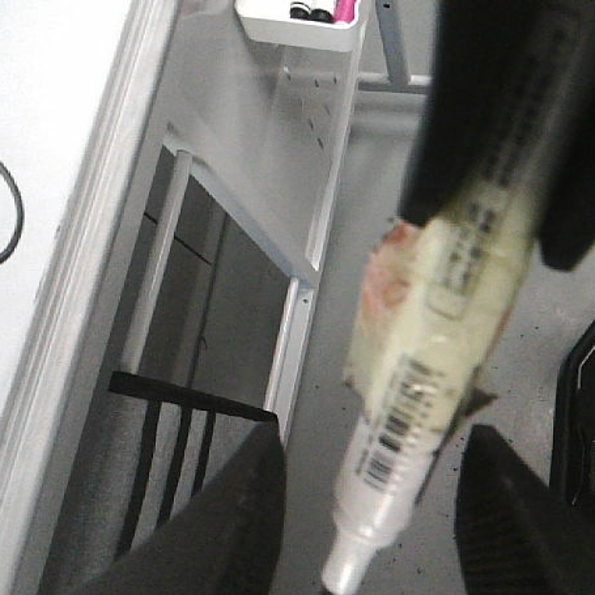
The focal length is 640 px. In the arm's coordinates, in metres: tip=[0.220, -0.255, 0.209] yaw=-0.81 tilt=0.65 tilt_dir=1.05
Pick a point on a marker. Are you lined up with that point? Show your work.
Marker: at (413, 392)
Spot straight below the gripper: (371, 471)
Offset right in the picture: about 0.010 m
Offset up in the picture: about 0.011 m
Picture right, in the arm's axes = (cos(yaw), sin(yaw)) = (cos(-0.81), sin(-0.81)) = (0.689, -0.724)
Picture up, in the arm's axes = (-sin(yaw), cos(yaw)) = (0.724, 0.689)
Move = offset right * picture right + offset up * picture up = 0.010 * (0.689, -0.724) + 0.011 * (0.724, 0.689) = (0.015, 0.000) m
New position = tip + move = (0.220, -0.255) + (0.015, 0.000) = (0.235, -0.255) m
Length of the move = sqrt(0.015^2 + 0.000^2) = 0.015 m
Lined up (within 0.02 m)? 0.015 < 0.02, so yes
